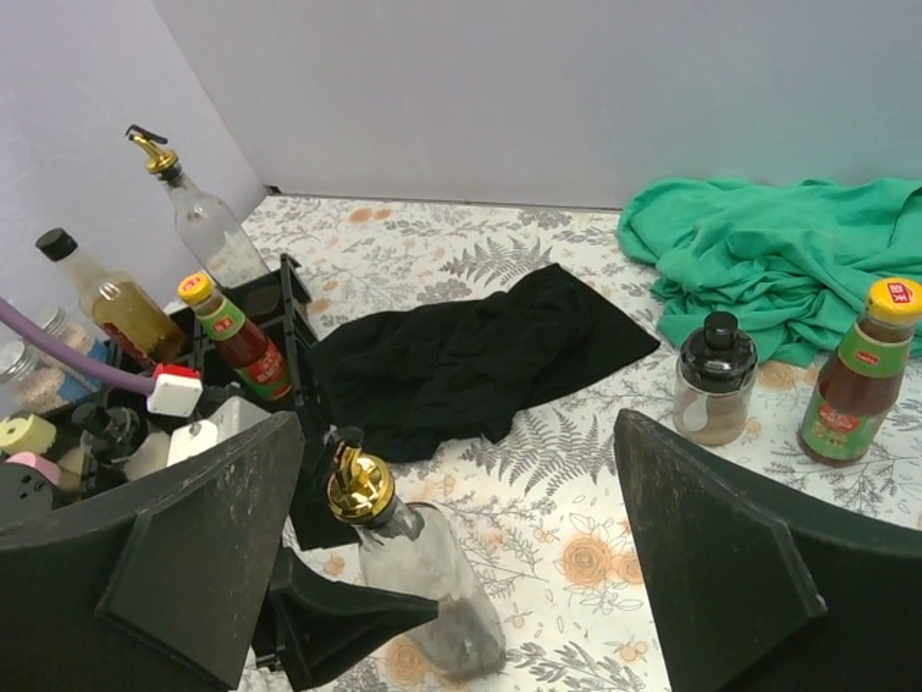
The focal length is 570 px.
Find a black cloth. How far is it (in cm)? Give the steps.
Position in the image: (427, 375)
Edge pixels: (325, 407), (634, 322)
Size in the image = √((634 − 325)² + (407 − 322)²) = 320 px
Real size ≈ 35.9 cm
Distance from the camera = focal length × real size / size in the image = 570 × 35.9 / 320 = 63.9 cm
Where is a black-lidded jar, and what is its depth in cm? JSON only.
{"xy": [718, 356], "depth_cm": 45.1}
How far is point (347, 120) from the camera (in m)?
0.874
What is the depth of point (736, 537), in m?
0.082
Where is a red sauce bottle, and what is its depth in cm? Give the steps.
Position in the image: (245, 346)
Edge pixels: (218, 351), (252, 322)
Size in the image = √((252 − 218)² + (351 − 322)²) = 45 px
Real size ≈ 4.7 cm
Distance from the camera = focal length × real size / size in the image = 570 × 4.7 / 45 = 59.5 cm
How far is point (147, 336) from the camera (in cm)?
67.9
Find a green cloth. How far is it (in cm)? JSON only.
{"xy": [788, 258], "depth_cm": 55.0}
